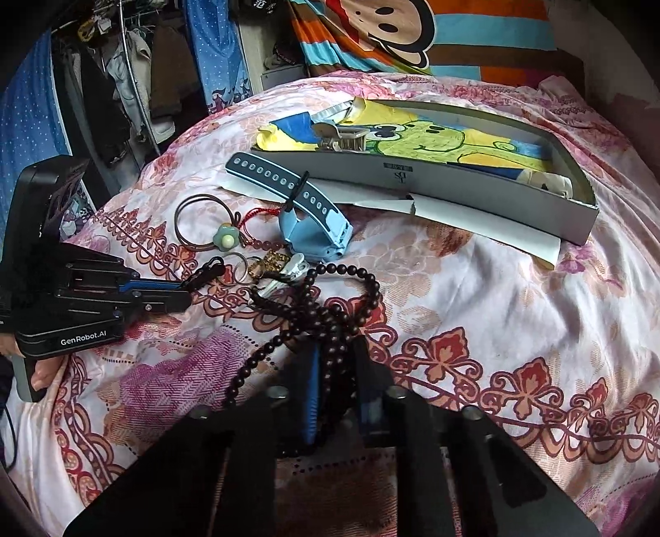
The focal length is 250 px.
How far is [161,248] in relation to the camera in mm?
211

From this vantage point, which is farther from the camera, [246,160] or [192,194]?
[192,194]

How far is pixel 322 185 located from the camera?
0.758 feet

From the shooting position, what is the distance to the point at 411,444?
0.055m

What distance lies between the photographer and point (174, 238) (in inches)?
8.45

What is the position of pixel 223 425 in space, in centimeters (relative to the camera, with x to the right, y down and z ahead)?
(-3.3, 4.4, 6.2)

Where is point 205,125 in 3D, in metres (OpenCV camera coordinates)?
(-0.266, -0.322, 0.411)

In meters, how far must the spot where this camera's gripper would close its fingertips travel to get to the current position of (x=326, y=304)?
0.024

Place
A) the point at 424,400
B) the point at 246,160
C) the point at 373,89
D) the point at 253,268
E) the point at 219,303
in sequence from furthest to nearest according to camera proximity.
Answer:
the point at 373,89, the point at 253,268, the point at 219,303, the point at 246,160, the point at 424,400

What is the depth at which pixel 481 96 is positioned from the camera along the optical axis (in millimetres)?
674

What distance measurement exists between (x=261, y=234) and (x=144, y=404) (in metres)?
0.174

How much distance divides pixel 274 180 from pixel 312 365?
0.116 m

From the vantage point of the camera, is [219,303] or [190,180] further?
[190,180]

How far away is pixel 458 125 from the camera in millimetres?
303

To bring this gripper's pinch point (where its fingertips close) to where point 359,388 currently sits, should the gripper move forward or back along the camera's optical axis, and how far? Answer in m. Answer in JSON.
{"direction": "back", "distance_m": 0.047}

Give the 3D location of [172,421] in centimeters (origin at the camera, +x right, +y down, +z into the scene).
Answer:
(-8.1, 7.2, 9.5)

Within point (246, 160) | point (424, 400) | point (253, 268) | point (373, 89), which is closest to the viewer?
point (424, 400)

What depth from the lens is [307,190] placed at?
0.160 meters

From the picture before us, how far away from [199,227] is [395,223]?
0.603 feet

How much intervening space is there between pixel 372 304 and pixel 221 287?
131 millimetres

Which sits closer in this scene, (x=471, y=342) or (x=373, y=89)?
(x=471, y=342)

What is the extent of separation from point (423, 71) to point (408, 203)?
54.91 inches

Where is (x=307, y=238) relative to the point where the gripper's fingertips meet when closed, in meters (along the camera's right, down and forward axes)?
(-0.021, -0.069, 0.071)

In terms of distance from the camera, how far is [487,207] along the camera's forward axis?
15.8 cm

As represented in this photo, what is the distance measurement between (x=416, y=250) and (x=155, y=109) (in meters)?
1.180

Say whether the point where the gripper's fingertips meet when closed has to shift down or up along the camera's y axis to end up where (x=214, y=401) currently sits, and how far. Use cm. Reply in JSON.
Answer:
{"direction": "down", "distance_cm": 2.3}

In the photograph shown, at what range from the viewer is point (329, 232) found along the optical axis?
0.577 feet
